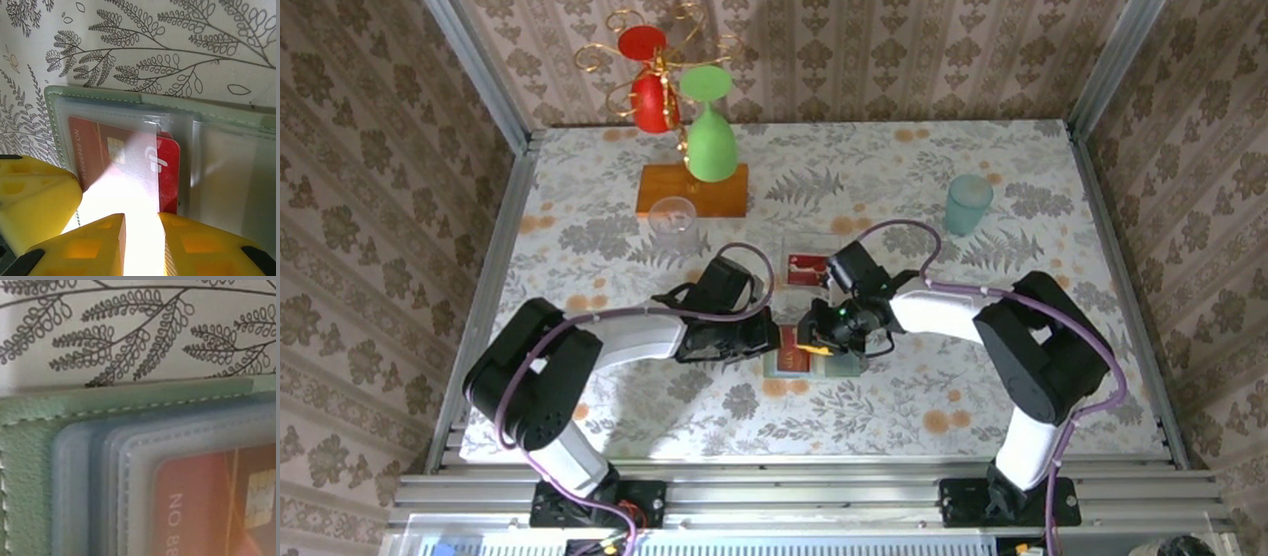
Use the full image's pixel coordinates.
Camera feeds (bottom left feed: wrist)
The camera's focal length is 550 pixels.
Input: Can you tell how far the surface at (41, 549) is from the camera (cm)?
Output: 8.6 cm
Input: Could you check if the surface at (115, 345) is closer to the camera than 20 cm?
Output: yes
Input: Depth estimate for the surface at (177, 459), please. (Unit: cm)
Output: 8.8 cm
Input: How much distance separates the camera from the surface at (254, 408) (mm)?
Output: 102 mm
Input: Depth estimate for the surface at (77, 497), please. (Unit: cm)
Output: 8.5 cm
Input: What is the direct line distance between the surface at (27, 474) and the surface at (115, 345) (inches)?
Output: 1.0 in
